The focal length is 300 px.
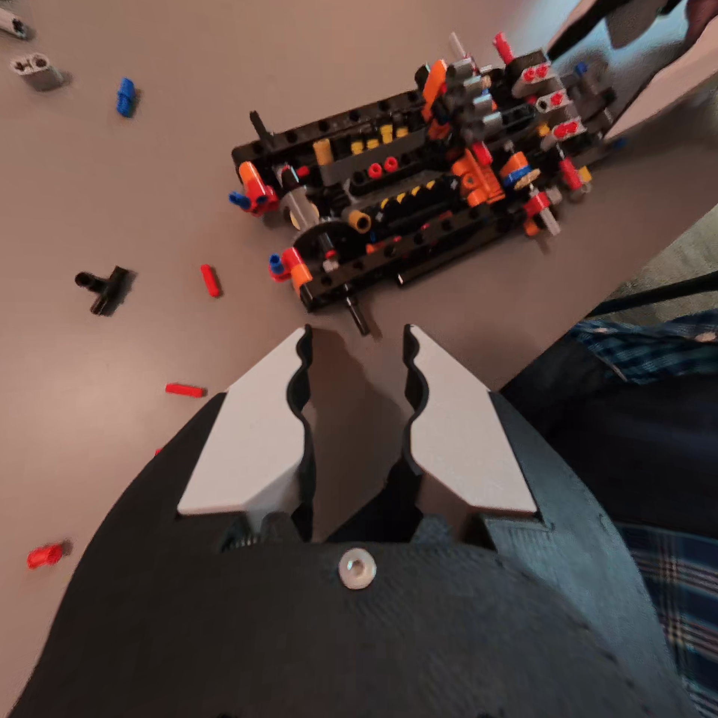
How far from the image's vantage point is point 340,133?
141 millimetres

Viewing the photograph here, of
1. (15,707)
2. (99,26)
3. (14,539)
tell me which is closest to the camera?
(15,707)

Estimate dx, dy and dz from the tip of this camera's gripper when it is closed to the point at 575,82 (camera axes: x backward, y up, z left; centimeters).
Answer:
(-3.0, 15.1, -13.1)

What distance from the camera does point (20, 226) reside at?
13.5cm

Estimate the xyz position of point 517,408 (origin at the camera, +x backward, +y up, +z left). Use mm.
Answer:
(-289, -47, -152)

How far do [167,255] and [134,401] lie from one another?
0.071 meters

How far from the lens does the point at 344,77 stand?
0.168m

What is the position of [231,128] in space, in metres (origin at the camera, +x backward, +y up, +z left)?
(-0.155, 0.119, 0.066)

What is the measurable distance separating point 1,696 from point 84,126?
9.73 inches

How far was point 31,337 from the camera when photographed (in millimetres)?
133

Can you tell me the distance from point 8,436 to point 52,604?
7.3 cm

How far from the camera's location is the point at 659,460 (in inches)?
6.45

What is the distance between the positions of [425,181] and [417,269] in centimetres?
4.4

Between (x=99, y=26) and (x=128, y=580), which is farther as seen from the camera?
(x=99, y=26)

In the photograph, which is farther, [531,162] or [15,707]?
[531,162]

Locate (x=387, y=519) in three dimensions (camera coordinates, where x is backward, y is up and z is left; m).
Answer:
(-0.156, -0.083, -0.015)

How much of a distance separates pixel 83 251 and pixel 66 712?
166 mm

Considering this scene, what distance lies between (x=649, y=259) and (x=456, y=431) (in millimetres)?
219

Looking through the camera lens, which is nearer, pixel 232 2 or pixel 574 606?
pixel 574 606

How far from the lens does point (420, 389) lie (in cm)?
10.0

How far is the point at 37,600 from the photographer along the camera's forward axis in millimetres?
126

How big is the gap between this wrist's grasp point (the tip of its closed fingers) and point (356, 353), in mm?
15

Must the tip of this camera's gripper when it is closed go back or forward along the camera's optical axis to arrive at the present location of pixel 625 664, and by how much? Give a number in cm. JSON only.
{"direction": "back", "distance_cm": 10.9}

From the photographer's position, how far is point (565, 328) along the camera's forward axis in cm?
18.2

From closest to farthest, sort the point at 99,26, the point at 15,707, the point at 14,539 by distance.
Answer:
the point at 15,707 → the point at 14,539 → the point at 99,26

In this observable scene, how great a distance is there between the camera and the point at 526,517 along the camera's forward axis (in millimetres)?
61

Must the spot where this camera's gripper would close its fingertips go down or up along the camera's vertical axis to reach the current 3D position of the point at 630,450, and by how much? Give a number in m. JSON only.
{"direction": "down", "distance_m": 0.070}
